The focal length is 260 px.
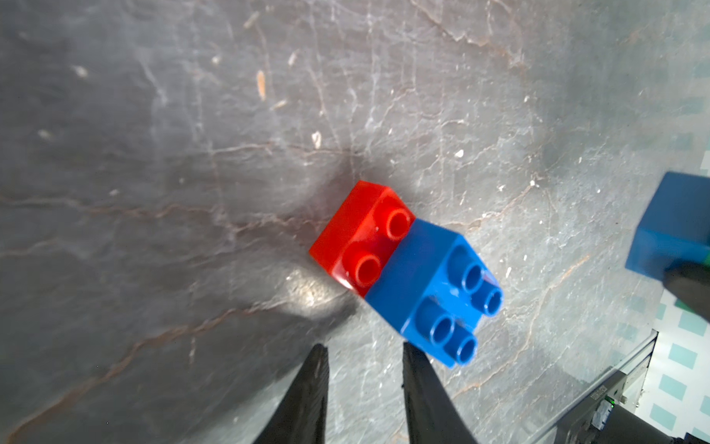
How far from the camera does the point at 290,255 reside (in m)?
0.090

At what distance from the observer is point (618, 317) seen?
325 millimetres

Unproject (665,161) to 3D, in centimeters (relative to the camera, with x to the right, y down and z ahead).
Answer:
(38.1, -6.9, 30.1)

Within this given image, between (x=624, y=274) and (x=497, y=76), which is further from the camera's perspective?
(x=624, y=274)

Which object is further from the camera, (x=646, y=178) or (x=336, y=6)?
(x=646, y=178)

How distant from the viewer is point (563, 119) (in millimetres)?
161

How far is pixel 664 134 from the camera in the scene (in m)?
0.278

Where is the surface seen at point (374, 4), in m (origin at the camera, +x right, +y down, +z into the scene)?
(0.007, -0.069, 0.085)

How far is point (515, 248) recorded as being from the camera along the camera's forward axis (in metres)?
0.163

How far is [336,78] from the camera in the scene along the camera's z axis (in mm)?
85

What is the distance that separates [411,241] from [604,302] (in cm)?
33.1

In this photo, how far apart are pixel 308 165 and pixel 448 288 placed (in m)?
0.060

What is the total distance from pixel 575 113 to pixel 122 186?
239 millimetres

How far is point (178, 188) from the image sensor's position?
0.071m

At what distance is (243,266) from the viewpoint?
0.083 metres

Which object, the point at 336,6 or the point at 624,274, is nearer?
the point at 336,6

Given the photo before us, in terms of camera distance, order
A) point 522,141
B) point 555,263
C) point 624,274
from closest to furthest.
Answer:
point 522,141
point 555,263
point 624,274

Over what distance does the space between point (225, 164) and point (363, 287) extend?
0.055 meters

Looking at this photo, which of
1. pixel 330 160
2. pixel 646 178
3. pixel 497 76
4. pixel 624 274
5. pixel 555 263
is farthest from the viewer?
pixel 624 274

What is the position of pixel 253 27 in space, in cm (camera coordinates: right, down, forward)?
(-2.8, -5.0, 7.1)

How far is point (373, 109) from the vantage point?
9.4cm

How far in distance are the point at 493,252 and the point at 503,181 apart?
1.55 inches

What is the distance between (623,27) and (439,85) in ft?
0.635
